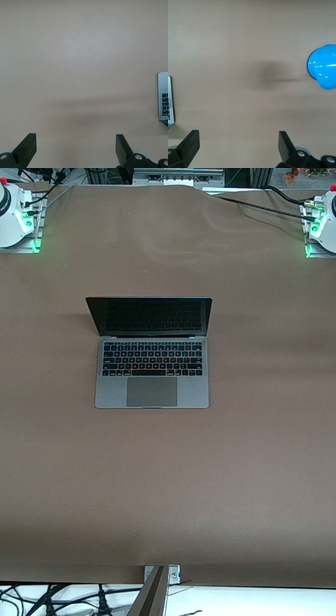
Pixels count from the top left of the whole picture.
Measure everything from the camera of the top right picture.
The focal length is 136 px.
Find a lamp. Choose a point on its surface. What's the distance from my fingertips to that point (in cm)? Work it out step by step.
Where the fingertips would meet: at (240, 133), depth: about 16.4 cm
Lamp: at (332, 66), depth: about 31.3 cm
Forward = object depth - fingertip depth = 31.3 - 16.4 = 14.9 cm
Right of the fingertips: about 20.5 cm
Down from the fingertips: about -10.1 cm
Distance = sqrt(forward^2 + right^2 + down^2) = sqrt(14.9^2 + 20.5^2 + (-10.1)^2) = 27.3 cm
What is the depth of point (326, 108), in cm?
59.3
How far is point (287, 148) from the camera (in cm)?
11.4
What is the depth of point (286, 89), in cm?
57.8
